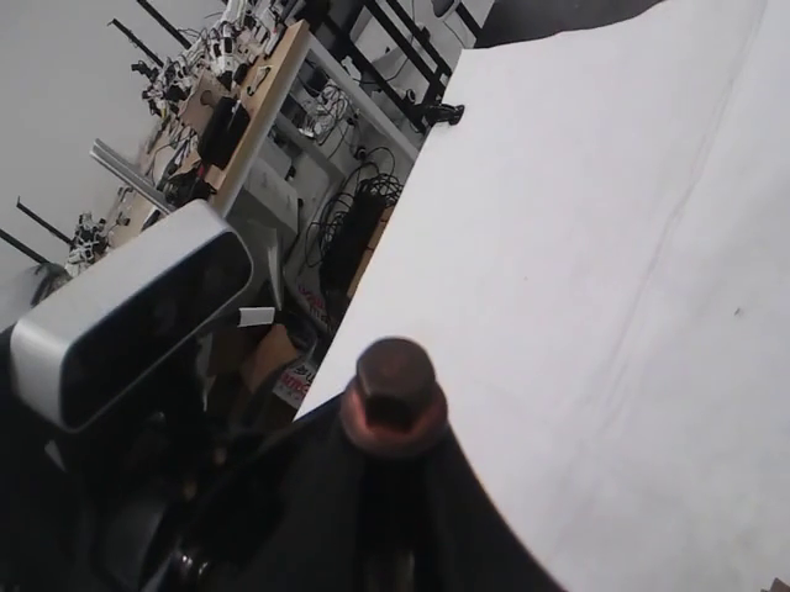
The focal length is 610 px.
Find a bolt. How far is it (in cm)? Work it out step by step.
Position in the image: (396, 376)
Edges: (384, 339), (409, 429)
Apparent size = sqrt((409 - 384)^2 + (429 - 339)^2) = 93 px
True size: about 1.5 cm
Depth = focal length * true size / apparent size = 610 * 1.5 / 93 = 9.8 cm
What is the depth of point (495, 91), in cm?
62.9
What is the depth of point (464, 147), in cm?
62.4
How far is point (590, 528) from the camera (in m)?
0.341
